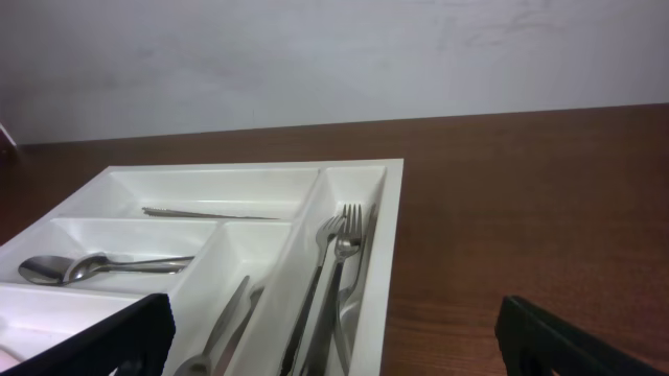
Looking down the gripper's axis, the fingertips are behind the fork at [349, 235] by 23 cm.
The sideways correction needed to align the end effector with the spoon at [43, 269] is 33 cm to the left.
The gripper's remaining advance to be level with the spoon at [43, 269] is 23 cm.
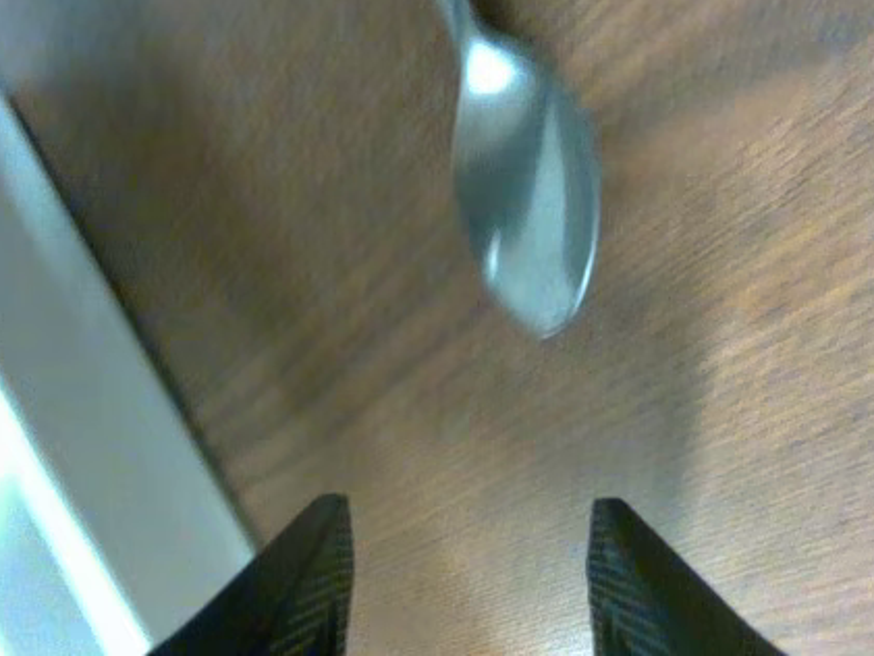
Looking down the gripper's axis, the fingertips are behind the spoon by 4 cm.
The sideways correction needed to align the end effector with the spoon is 1 cm to the right.
